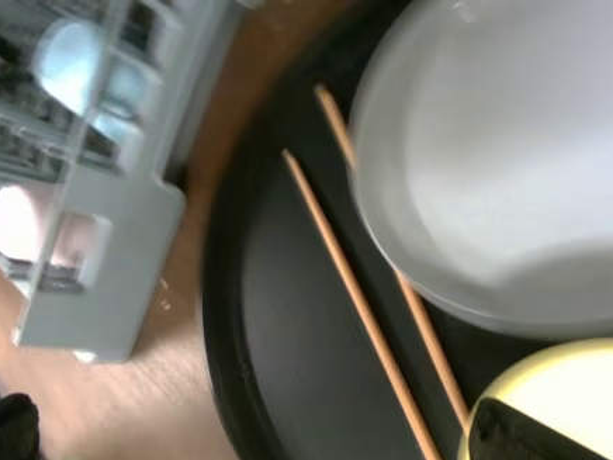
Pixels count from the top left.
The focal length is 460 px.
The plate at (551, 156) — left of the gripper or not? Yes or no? No.
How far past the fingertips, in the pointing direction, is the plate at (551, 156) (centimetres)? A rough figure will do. 15 centimetres.
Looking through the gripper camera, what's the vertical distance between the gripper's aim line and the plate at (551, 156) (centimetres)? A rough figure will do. Up by 2 centimetres.
